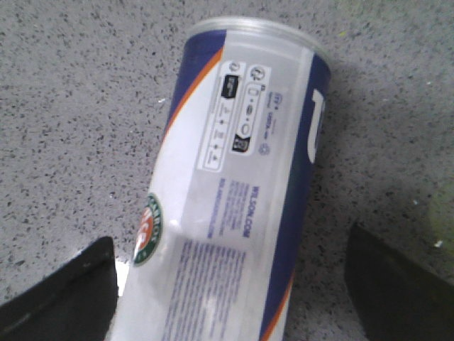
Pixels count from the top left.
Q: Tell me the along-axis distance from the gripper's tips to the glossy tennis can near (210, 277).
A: Looks like 1.2 cm.
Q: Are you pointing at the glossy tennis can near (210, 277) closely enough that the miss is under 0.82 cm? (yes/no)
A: no
